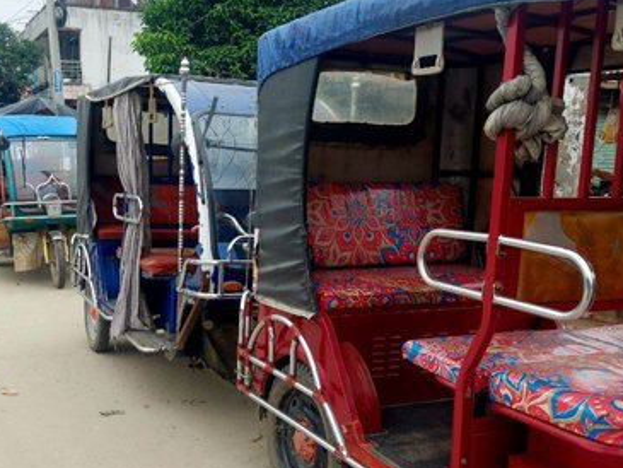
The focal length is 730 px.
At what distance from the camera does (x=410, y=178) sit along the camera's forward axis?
188 inches

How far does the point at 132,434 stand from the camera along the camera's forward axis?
180 inches

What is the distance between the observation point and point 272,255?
3647 millimetres

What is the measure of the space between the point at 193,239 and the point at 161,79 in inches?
55.8

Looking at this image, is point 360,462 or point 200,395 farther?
point 200,395

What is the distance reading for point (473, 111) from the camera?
4.61 metres

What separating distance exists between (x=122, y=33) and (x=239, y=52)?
22.8 meters

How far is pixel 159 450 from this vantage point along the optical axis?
4.34 metres

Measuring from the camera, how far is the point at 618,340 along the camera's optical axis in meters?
3.09

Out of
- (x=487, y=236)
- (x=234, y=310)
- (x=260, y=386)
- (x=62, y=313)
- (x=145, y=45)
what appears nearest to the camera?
(x=487, y=236)

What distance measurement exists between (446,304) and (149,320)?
261cm

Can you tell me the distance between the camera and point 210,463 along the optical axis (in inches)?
164

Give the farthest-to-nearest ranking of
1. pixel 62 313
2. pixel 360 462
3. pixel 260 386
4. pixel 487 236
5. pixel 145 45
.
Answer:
pixel 145 45 → pixel 62 313 → pixel 260 386 → pixel 360 462 → pixel 487 236

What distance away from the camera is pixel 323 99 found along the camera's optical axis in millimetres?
4395

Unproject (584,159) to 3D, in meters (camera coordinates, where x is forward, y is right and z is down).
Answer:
(2.79, 0.99, -0.27)

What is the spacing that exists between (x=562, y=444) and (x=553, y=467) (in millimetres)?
79

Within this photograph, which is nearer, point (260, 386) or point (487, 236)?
point (487, 236)

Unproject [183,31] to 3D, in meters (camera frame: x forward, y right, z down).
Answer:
(11.73, -2.05, -3.20)

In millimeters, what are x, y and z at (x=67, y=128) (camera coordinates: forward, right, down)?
(10937, -3709, -1593)

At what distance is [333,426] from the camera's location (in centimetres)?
307

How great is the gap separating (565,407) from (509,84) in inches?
39.4

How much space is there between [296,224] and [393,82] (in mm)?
1503

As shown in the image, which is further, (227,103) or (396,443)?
(227,103)
